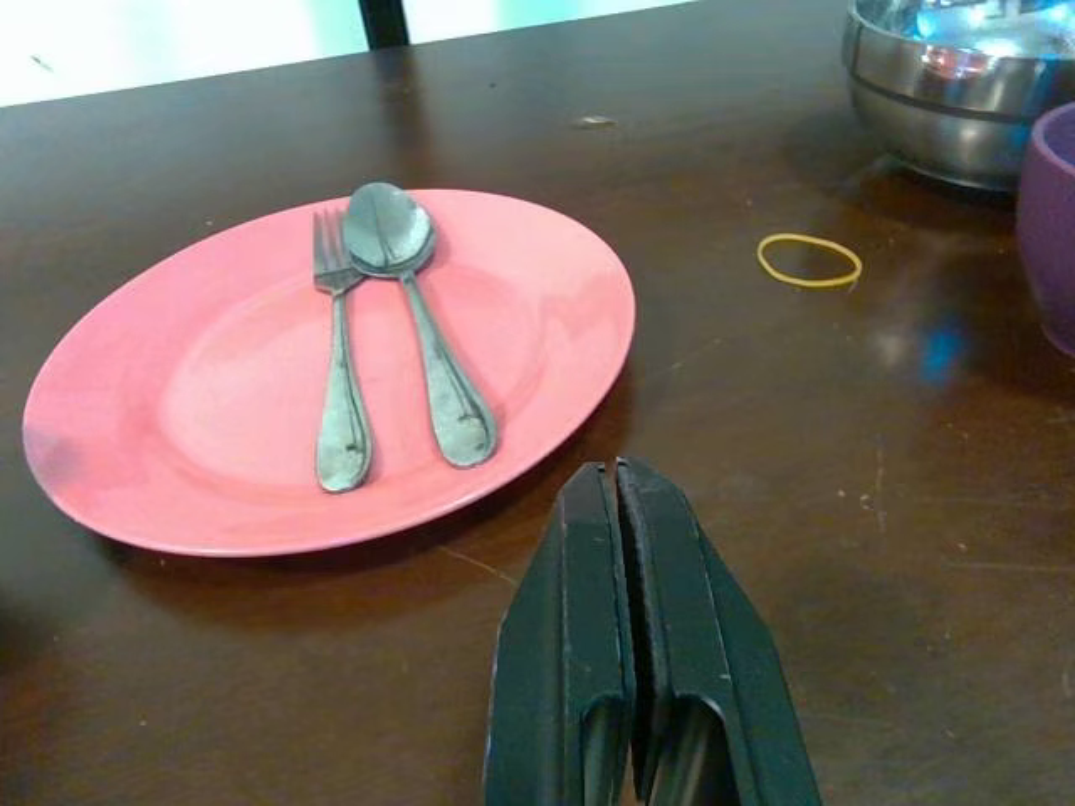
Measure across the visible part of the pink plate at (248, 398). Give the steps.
Actual size ≈ 21.0 cm
Endpoints: (29, 464), (631, 284)
Size in pixels = √((631 − 29)² + (464 − 284)²) = 628 px
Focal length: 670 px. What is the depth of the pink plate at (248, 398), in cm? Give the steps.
Depth = focal length × actual size / size in pixels = 670 × 21.0 / 628 = 22.4 cm
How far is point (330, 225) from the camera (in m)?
0.313
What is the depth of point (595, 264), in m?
0.273
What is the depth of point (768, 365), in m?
0.246
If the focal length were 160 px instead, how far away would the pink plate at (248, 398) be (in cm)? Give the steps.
Depth = focal length × actual size / size in pixels = 160 × 21.0 / 628 = 5.4 cm
